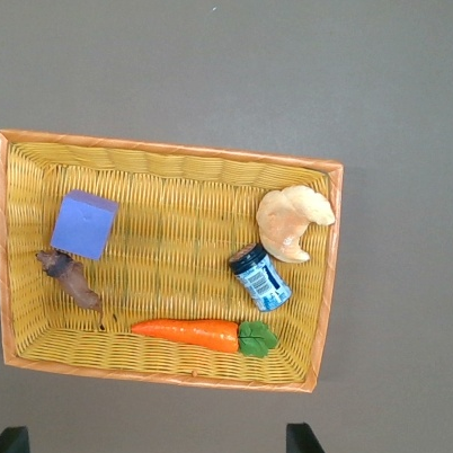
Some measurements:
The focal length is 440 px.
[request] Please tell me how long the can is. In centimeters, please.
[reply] 8.3 centimeters
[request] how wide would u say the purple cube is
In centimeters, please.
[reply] 6.0 centimeters
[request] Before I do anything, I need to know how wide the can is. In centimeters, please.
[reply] 4.2 centimeters
